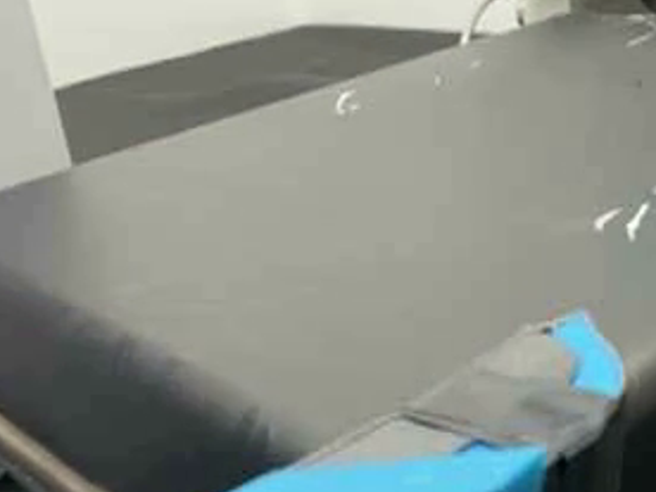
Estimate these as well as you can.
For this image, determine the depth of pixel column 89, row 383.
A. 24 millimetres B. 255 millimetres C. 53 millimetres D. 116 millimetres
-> B
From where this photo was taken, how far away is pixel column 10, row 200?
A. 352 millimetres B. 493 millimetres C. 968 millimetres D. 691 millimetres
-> A
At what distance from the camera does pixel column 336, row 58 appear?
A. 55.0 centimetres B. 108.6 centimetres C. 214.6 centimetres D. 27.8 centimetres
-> B
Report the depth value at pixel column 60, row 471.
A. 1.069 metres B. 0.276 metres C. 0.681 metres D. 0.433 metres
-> B
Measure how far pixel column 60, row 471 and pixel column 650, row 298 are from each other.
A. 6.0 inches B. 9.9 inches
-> A
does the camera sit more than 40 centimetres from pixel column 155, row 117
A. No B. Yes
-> B
